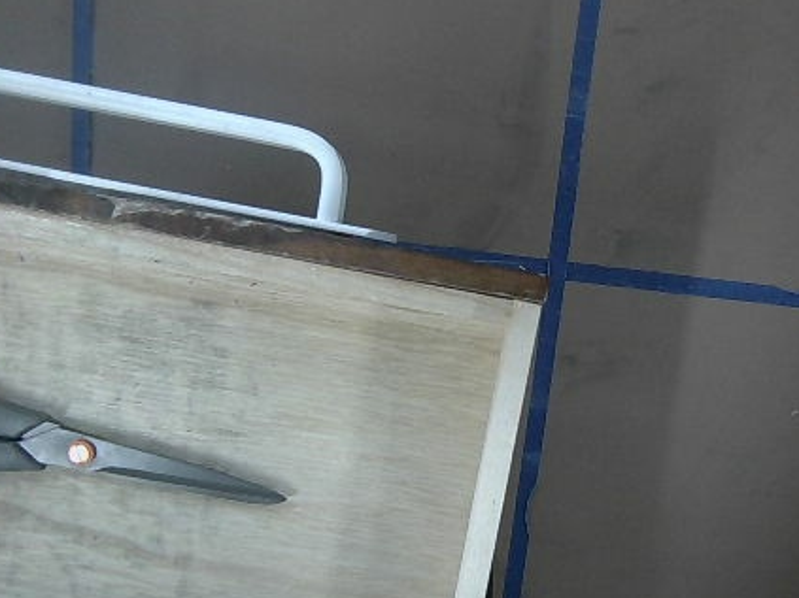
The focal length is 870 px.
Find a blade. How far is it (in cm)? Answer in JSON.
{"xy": [51, 444], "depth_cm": 33.9}
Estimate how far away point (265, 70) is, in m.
0.430
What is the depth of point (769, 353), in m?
0.468
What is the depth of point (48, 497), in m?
0.348
